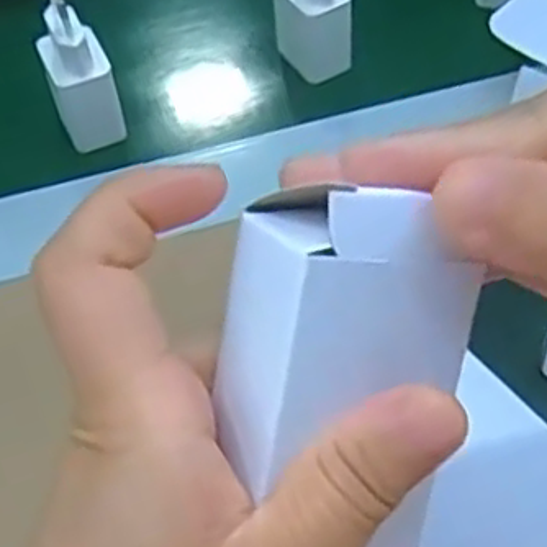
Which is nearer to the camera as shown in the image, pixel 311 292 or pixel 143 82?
pixel 311 292

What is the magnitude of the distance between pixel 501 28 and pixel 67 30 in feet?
0.673

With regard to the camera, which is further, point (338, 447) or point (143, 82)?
point (143, 82)

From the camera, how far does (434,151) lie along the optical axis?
181mm

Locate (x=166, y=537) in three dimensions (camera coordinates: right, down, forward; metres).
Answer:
(-0.019, 0.046, 0.170)

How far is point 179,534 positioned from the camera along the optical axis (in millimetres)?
170

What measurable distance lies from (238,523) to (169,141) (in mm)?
1995

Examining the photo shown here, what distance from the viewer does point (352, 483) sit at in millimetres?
176

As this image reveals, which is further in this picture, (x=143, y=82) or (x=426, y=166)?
(x=143, y=82)

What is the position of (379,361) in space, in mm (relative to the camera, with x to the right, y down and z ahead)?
(20, 17, 188)

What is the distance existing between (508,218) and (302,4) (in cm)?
34.5

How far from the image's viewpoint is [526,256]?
173mm

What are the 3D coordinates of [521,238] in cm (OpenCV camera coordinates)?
(4.4, -0.6, 17.3)

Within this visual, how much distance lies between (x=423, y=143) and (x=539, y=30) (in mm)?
321

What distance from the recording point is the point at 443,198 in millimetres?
174

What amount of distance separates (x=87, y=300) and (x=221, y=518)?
0.047 metres

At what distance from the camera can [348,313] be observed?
0.181 meters

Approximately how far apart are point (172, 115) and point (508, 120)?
76.91 inches

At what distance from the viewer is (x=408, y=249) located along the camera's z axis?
0.183 meters

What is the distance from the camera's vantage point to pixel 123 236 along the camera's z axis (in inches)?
7.39

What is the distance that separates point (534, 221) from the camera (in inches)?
6.79
